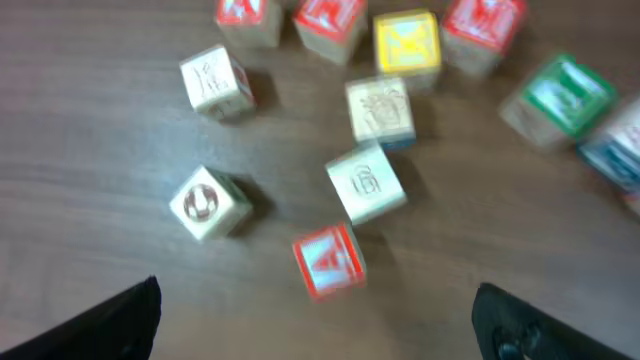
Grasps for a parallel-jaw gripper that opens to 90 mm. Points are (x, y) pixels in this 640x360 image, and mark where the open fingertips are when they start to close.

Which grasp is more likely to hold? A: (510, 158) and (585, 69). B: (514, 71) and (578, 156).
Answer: A

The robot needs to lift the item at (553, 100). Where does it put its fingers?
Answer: [[488, 158], [603, 65]]

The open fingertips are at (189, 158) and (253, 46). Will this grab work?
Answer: No

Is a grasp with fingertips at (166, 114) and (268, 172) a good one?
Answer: No

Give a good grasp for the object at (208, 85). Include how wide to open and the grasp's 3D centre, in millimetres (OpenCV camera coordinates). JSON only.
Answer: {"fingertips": [[198, 120], [256, 68]], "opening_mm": 52, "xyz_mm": [-59, -56, 214]}

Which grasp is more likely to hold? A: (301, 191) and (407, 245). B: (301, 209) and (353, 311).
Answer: B

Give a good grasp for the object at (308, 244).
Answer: [[307, 219], [361, 291]]

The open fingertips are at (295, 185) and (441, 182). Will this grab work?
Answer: Yes

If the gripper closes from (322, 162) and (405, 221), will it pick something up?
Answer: Yes

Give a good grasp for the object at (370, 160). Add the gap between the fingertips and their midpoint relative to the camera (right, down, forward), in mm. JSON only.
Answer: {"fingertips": [[331, 204], [400, 163]], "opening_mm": 47, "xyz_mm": [29, 3, 191]}

